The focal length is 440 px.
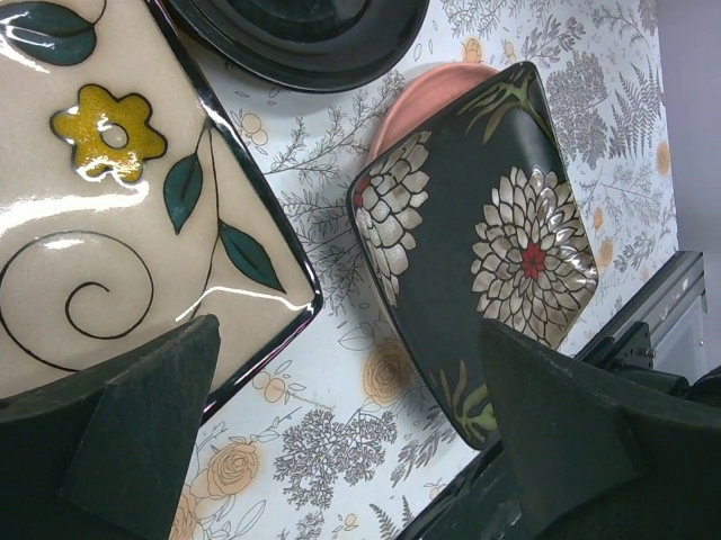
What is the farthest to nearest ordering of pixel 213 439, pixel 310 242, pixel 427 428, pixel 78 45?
pixel 427 428 → pixel 310 242 → pixel 213 439 → pixel 78 45

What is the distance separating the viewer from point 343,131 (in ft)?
0.810

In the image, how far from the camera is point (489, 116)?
28.8 centimetres

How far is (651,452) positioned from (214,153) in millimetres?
161

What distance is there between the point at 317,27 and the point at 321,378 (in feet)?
0.586

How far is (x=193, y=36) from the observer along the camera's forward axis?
0.176 m

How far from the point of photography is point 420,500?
0.300 meters

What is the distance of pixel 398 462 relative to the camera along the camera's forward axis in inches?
11.24

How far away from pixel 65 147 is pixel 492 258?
0.819 ft

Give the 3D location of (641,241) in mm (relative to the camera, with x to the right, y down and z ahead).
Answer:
(326, -37, 491)

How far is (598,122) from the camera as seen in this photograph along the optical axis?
421 millimetres

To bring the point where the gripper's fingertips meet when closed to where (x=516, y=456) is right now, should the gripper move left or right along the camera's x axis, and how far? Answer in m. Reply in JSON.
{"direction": "right", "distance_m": 0.045}

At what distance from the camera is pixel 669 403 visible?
0.077 meters

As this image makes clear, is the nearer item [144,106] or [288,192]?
[144,106]

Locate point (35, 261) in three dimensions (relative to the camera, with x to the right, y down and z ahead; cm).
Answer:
(-10.3, -0.4, 14.3)

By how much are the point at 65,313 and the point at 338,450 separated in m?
0.167

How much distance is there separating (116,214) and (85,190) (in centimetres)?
1.2

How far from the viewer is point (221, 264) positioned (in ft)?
0.582

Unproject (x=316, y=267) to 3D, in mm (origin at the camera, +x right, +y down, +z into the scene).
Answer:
(-19, -4, 241)

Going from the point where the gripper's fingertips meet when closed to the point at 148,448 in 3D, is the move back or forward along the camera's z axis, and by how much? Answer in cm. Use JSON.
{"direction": "back", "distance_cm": 5.0}

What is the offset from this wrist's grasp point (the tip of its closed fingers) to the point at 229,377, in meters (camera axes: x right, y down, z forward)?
(-0.047, 0.023, 0.026)

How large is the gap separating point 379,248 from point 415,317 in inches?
1.94

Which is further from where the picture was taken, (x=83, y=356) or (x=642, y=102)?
(x=642, y=102)

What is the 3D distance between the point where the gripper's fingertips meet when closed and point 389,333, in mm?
129

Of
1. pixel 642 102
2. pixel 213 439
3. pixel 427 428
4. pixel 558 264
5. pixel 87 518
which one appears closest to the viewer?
pixel 87 518

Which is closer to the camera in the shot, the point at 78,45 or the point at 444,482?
the point at 78,45

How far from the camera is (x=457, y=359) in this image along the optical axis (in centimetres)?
28.2
